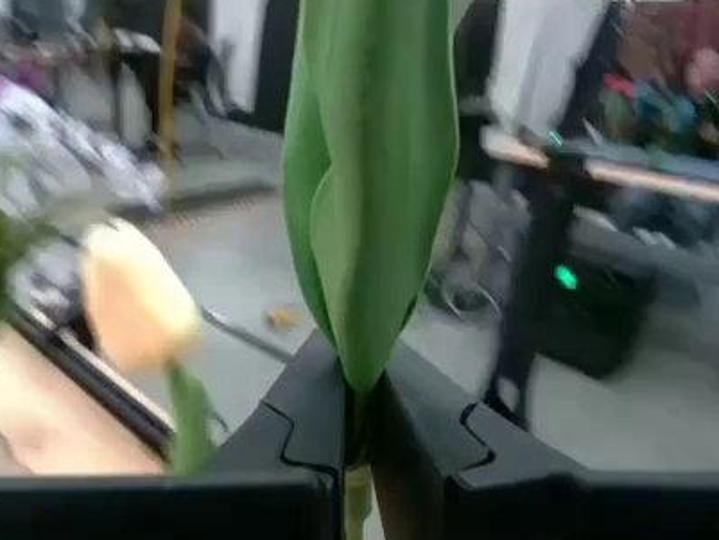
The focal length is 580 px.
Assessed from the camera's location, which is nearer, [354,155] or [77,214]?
[354,155]

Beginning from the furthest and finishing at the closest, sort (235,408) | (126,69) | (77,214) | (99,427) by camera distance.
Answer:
(126,69) → (235,408) → (99,427) → (77,214)

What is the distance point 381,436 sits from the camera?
8.6cm

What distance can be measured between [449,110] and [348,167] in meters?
0.02

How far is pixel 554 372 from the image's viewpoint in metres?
2.72

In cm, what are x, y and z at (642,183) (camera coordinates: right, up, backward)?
(112.1, 34.5, -243.7)

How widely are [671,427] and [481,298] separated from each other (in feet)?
3.47

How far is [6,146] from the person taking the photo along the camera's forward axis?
0.949 ft

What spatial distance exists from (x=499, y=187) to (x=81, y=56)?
3.44 metres

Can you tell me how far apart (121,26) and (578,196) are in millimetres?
4024

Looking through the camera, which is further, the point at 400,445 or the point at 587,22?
the point at 587,22

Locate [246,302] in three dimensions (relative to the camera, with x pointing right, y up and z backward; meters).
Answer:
(-0.577, -0.164, -2.926)

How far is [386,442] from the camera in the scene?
82 millimetres

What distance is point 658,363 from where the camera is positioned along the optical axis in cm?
295.3

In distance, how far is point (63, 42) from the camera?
4321 millimetres

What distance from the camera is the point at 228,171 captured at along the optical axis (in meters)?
5.29

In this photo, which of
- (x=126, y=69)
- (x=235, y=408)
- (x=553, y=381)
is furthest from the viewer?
(x=126, y=69)

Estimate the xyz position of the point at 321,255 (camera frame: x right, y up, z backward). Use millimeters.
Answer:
(-6, 2, -92)

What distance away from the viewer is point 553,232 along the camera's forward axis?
180.0 centimetres

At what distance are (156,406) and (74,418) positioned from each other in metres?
0.08

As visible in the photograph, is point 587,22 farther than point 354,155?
Yes

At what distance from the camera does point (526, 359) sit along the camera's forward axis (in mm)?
1977

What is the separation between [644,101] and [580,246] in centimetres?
75.5
